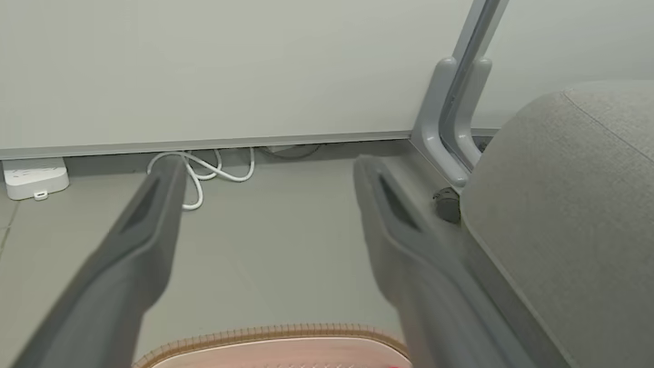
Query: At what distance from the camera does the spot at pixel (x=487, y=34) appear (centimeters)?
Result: Around 80.4 centimeters.
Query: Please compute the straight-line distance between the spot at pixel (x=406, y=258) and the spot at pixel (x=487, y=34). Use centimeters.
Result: About 82.8 centimeters, straight-line.
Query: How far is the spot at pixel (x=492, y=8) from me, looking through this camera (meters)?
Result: The spot at pixel (x=492, y=8) sits about 0.772 meters away.
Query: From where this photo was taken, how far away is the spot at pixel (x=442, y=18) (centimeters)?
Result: Roughly 75.1 centimeters from the viewpoint.
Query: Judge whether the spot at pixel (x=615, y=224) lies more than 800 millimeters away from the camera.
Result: no
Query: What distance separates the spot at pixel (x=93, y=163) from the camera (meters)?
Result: About 0.768 meters from the camera.
